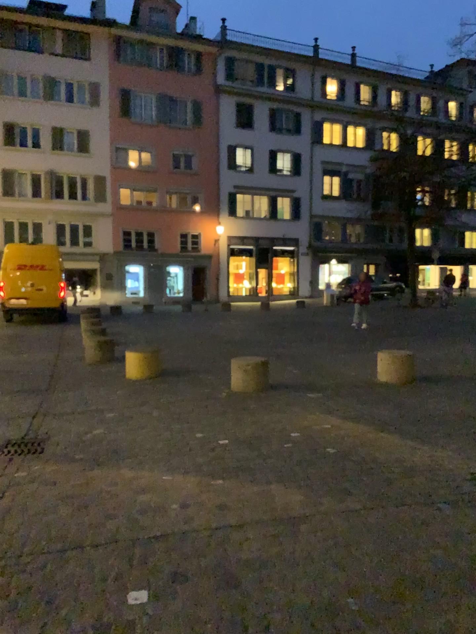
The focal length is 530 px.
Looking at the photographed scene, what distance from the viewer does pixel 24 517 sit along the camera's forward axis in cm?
314

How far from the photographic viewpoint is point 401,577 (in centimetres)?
243

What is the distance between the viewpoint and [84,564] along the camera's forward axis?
2.57 m

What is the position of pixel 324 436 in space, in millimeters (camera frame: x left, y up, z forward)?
(-771, -1107, 4648)

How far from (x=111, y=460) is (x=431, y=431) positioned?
2.88 meters

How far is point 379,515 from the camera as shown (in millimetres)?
3082

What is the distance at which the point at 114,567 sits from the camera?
254 centimetres

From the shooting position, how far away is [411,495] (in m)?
3.40

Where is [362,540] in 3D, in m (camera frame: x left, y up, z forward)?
(-0.66, -1.21, 2.78)

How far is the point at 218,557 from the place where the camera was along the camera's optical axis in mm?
2611

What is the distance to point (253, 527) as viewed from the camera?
2932 mm

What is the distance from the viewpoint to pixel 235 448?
14.2ft

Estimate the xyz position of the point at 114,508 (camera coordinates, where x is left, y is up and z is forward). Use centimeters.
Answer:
(75, -121, 324)

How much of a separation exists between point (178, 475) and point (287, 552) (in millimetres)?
1297
